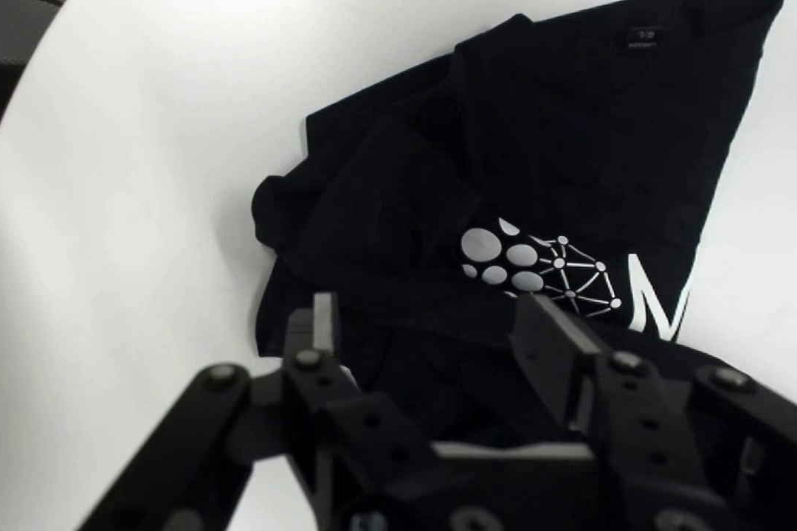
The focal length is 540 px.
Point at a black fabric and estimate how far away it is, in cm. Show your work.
Location: (512, 170)
Opposite edges: (255, 222), (703, 222)
Apparent size = 703 - 255 = 448 px
True size ~ 30.5 cm
Depth = focal length * true size / apparent size = 540 * 30.5 / 448 = 36.8 cm
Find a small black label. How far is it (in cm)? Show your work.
Location: (643, 37)
Opposite edges: (626, 37), (663, 37)
Apparent size = 663 - 626 = 37 px
True size ~ 2.3 cm
Depth = focal length * true size / apparent size = 540 * 2.3 / 37 = 33.6 cm
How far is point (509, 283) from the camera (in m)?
0.372
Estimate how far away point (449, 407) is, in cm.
40.3
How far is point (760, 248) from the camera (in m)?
0.377
